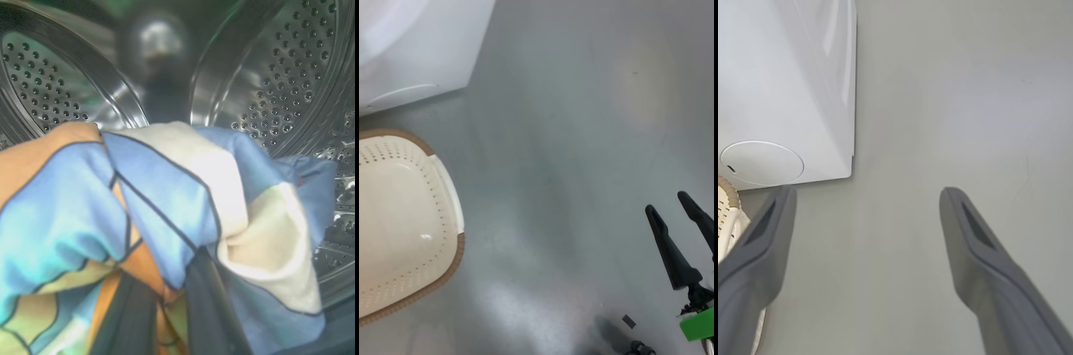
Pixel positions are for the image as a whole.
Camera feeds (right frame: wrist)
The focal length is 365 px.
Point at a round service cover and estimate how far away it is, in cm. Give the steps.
Pixel: (761, 162)
Endpoints: (722, 166), (802, 160)
Size in the image = √((802 - 722)² + (166 - 160)²) = 80 px
Real size ≈ 10.6 cm
Distance from the camera = focal length · real size / size in the image = 365 · 10.6 / 80 = 48.4 cm
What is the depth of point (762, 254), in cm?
7.8
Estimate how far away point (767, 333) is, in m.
0.42
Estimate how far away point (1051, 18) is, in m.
0.63
